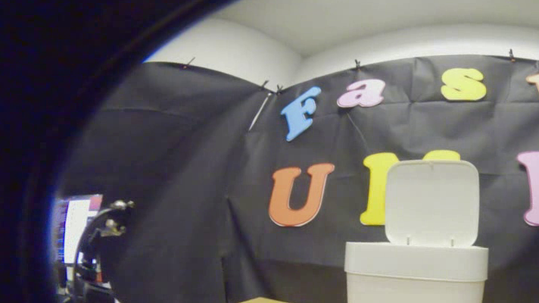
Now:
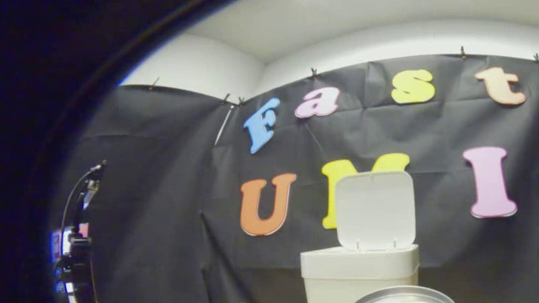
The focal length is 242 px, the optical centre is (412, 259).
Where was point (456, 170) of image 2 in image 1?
[508, 174]
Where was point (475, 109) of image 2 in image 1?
[527, 112]
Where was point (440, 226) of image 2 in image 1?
[492, 231]
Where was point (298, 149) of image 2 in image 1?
[338, 139]
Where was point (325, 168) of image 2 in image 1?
[367, 160]
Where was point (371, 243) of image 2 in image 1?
[424, 241]
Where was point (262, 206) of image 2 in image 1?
[294, 196]
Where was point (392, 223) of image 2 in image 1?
[450, 220]
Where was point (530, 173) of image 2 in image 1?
out of view
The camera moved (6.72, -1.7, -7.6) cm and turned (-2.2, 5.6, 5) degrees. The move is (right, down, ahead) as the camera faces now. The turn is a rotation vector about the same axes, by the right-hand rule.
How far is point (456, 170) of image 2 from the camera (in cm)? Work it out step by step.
Same point in image 1: (508, 174)
Lens distortion: too large to triangulate
Depth by eye ≈ 81.0 cm
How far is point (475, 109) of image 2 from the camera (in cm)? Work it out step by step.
Same point in image 1: (527, 112)
Lens distortion: too large to triangulate
Depth by eye ≈ 77.7 cm
